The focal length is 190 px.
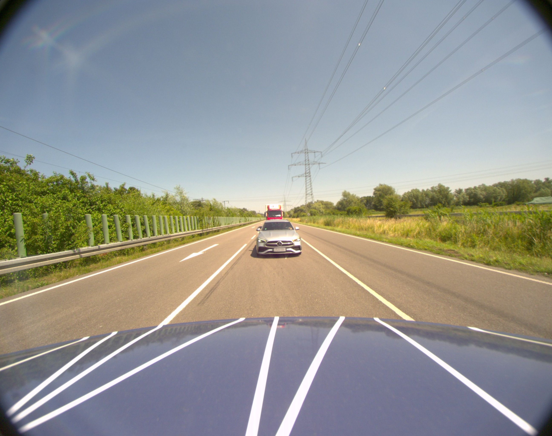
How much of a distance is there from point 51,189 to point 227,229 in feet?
62.9

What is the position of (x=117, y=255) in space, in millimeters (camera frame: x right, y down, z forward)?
(-7100, 1572, 8642)

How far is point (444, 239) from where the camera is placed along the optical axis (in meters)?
9.79

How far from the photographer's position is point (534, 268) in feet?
16.0

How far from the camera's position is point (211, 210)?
108 ft

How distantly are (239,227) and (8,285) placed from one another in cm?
2997

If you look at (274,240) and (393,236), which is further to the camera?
(393,236)

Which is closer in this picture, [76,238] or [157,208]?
[76,238]

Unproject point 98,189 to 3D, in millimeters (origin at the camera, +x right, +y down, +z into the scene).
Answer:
(-10958, -1861, 11864)

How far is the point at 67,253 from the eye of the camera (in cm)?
630

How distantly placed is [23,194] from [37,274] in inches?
177

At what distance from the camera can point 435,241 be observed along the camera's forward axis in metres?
10.2

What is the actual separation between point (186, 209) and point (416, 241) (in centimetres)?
2049

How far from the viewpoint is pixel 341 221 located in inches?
982

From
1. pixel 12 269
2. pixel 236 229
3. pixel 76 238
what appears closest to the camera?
pixel 12 269

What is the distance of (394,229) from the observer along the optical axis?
14211 millimetres

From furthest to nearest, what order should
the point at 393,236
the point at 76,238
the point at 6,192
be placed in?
the point at 393,236
the point at 6,192
the point at 76,238

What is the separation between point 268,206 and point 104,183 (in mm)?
19030

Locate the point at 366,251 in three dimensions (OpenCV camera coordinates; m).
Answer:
(4.10, 1.43, 8.89)

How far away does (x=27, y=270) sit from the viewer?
16.9 feet

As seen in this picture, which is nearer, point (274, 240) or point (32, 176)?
point (274, 240)

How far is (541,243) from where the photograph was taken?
6510 millimetres

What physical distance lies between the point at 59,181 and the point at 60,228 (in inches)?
205
